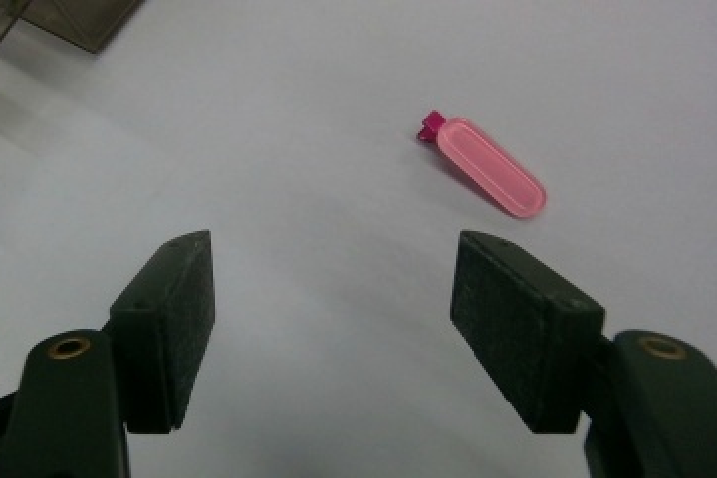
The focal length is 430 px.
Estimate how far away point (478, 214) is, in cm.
15.9
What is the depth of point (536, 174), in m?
0.161
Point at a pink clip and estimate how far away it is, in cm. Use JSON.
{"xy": [473, 150], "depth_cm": 16.0}
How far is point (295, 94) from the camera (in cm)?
18.5
